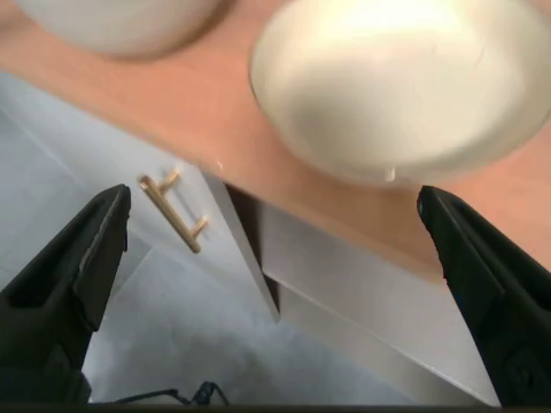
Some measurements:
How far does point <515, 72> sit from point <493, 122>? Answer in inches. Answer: My estimate is 1.1 inches.
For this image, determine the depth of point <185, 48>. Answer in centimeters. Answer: It's roughly 24.9 centimeters from the lens.
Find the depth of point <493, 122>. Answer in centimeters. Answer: 19.0 centimeters from the camera.
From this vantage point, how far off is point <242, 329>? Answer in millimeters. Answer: 905 millimeters, roughly.
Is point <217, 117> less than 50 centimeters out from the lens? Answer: yes
